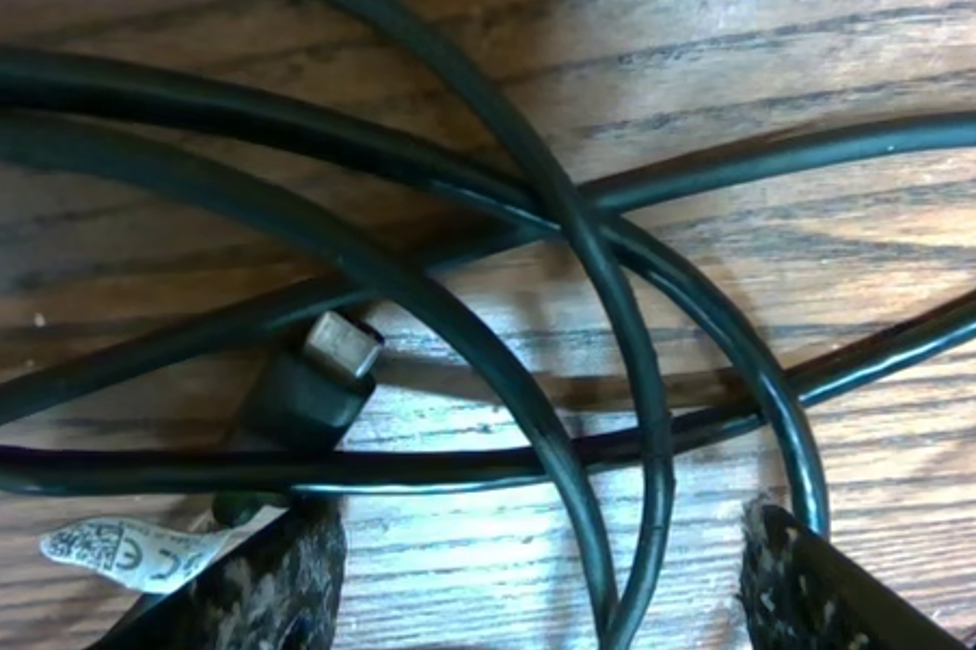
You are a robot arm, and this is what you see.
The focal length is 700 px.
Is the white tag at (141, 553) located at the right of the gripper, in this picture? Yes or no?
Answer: No
